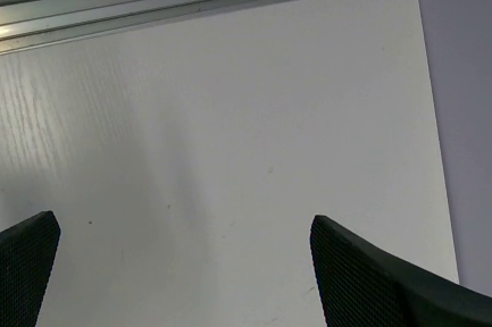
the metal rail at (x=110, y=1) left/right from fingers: Left: 73mm.
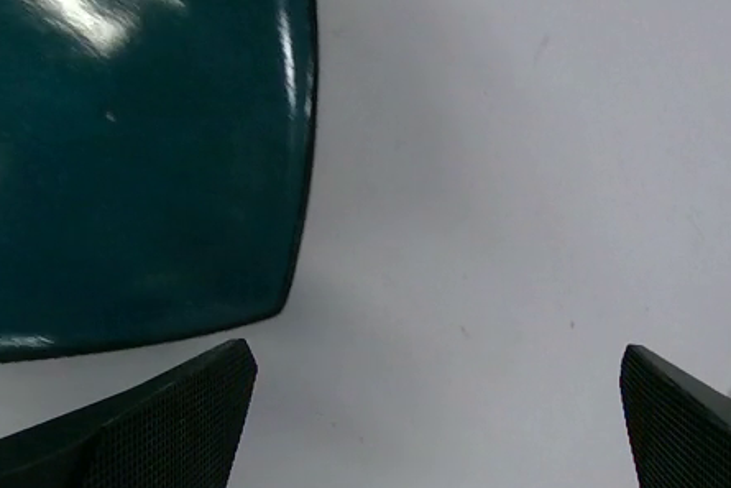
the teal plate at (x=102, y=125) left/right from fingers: Left: 121mm.
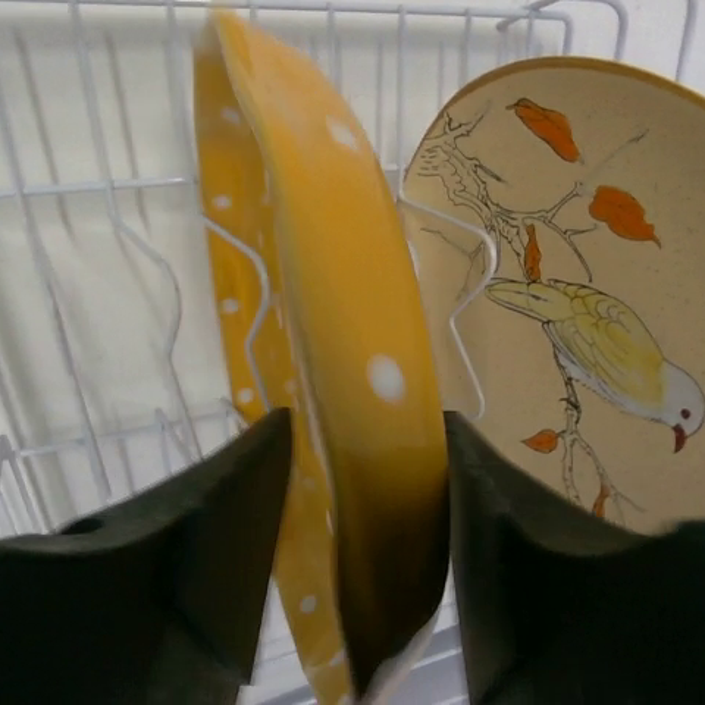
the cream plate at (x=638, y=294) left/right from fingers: Right: 85mm.
